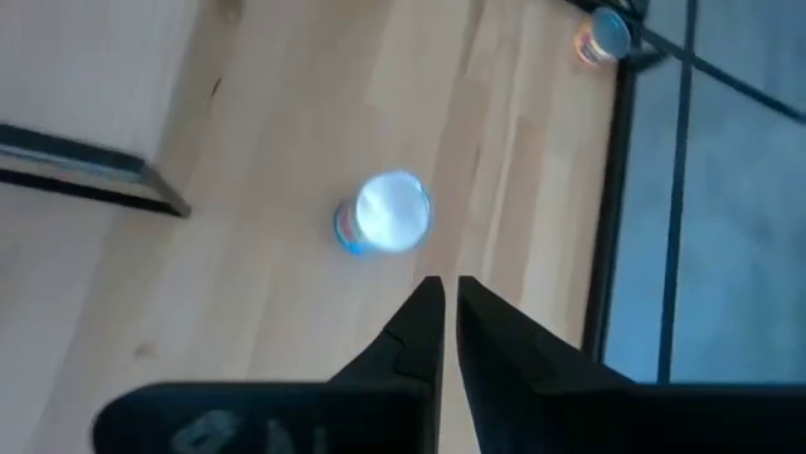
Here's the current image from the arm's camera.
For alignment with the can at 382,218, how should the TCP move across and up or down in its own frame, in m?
left by 0.029 metres, down by 0.060 metres

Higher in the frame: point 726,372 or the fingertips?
the fingertips

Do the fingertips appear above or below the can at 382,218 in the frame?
below

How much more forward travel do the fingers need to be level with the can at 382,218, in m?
about 0.221 metres

